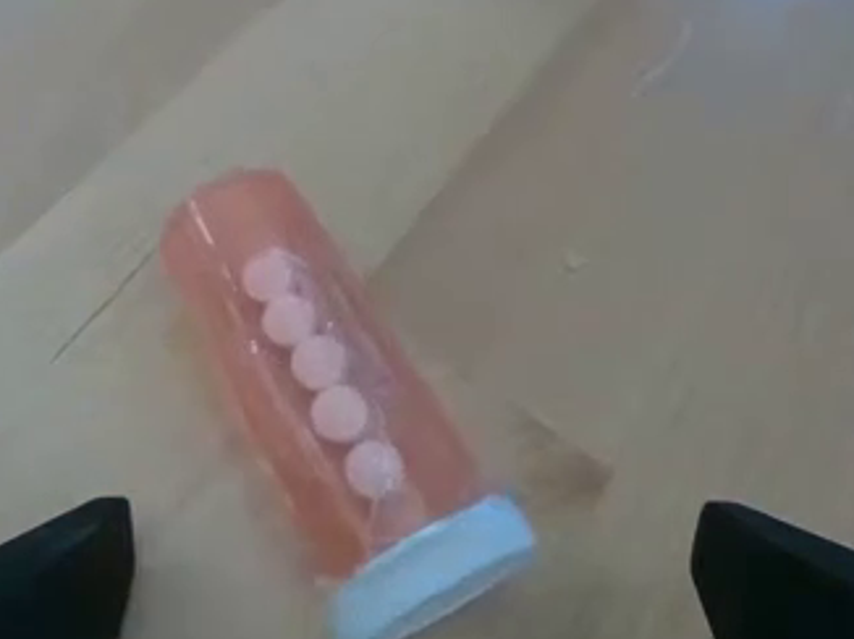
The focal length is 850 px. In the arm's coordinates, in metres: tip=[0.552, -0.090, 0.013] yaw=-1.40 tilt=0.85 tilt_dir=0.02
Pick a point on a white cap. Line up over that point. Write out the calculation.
White cap: pixel (425, 577)
Going straight down, the gripper lands at: (412, 552)
Error right in the image ≈ 0.001 m
Error up in the image ≈ -0.005 m
Image right, in the arm's axes = (cos(yaw), sin(yaw)) = (cos(-1.40), sin(-1.40)) = (0.170, -0.985)
Image up, in the arm's axes = (-sin(yaw), cos(yaw)) = (0.985, 0.170)
Move = error right × image right + error up × image up = 0.001 × (0.170, -0.985) + (-0.005) × (0.985, 0.170) = (-0.005, -0.002) m
Target = tip + move = (0.552, -0.090) + (-0.005, -0.002) = (0.547, -0.092) m
Distance to move = √((-0.005)² + (-0.002)²) = 0.005 m
Already lined up (within 0.02 m)? 0.005 < 0.02, so yes
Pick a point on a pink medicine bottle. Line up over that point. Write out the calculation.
Pink medicine bottle: pixel (328, 436)
Going straight down, the gripper lands at: (412, 552)
Error right in the image ≈ -0.010 m
Error up in the image ≈ 0.017 m
Image right, in the arm's axes = (cos(yaw), sin(yaw)) = (cos(-1.40), sin(-1.40)) = (0.170, -0.985)
Image up, in the arm's axes = (-sin(yaw), cos(yaw)) = (0.985, 0.170)
Move = error right × image right + error up × image up = -0.010 × (0.170, -0.985) + 0.017 × (0.985, 0.170) = (0.015, 0.013) m
Target = tip + move = (0.552, -0.090) + (0.015, 0.013) = (0.567, -0.077) m
Distance to move = √(0.015² + 0.013²) = 0.01985 m
Already lined up (within 0.02 m)? 0.01985 < 0.02, so yes
